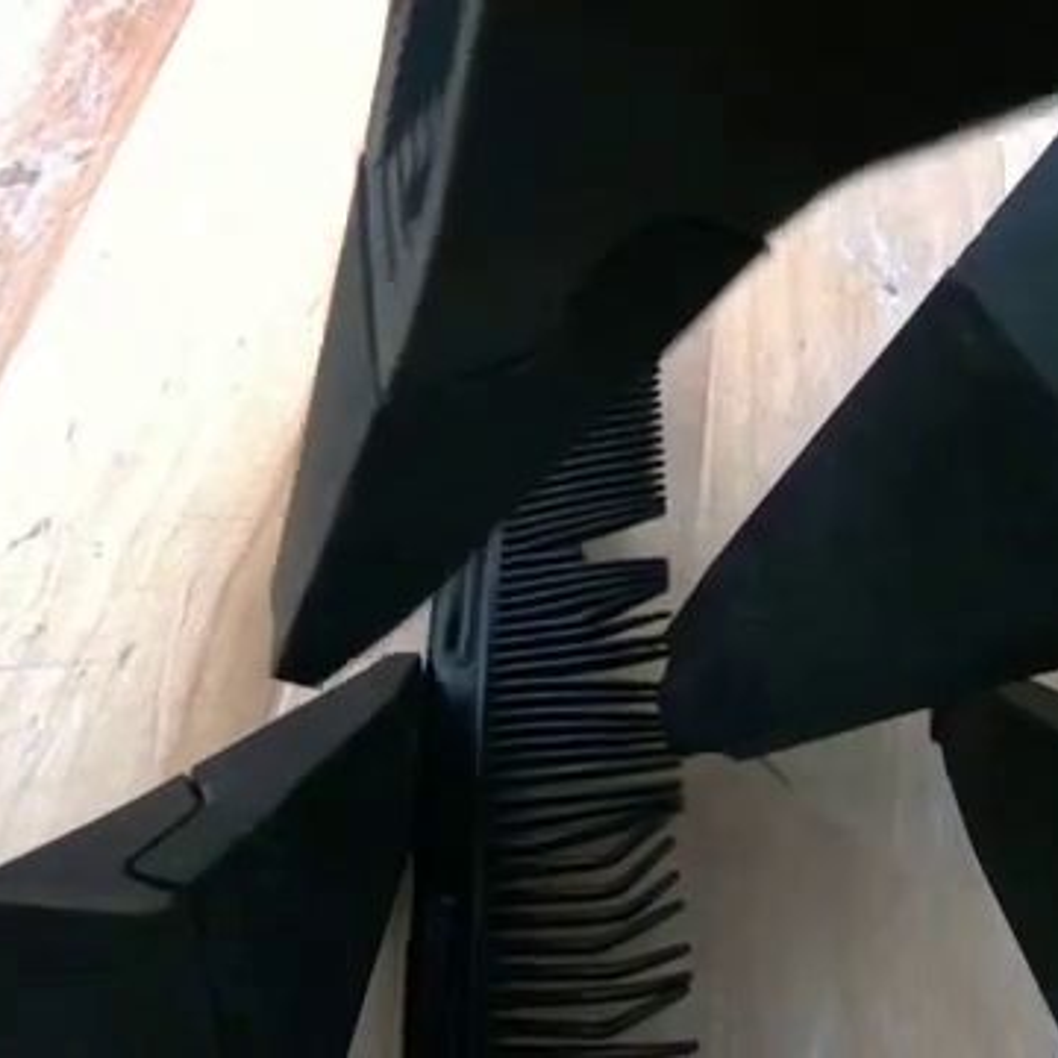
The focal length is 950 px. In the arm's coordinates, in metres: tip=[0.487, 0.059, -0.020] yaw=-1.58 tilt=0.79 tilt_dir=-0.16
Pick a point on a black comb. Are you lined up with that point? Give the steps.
Black comb: at (545, 971)
Going straight down, the gripper lands at: (682, 695)
Offset right in the picture ≈ -0.015 m
Offset up in the picture ≈ -0.029 m
Picture right, in the arm's axes = (cos(yaw), sin(yaw)) = (cos(-1.58), sin(-1.58)) = (-0.009, -1.000)
Picture up, in the arm's axes = (-sin(yaw), cos(yaw)) = (1.000, -0.009)
Move = offset right × picture right + offset up × picture up = -0.015 × (-0.009, -1.000) + (-0.029) × (1.000, -0.009) = (-0.029, 0.015) m
Goal = tip + move = (0.487, 0.059) + (-0.029, 0.015) = (0.458, 0.074) m
Distance to move = √((-0.029)² + 0.015²) = 0.033 m
Lined up (within 0.02 m)? 0.033 ≥ 0.02, so no
